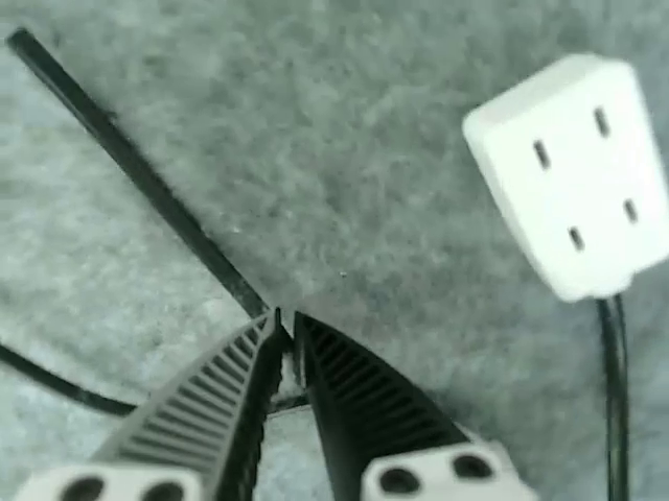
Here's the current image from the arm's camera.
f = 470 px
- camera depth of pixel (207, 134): 10.8 centimeters
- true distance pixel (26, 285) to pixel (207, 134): 6.3 centimeters
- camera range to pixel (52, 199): 11.4 centimeters
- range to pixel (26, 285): 12.2 centimeters
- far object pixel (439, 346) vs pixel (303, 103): pixel (439, 346)
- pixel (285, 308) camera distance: 12.3 centimeters
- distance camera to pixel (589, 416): 13.2 centimeters
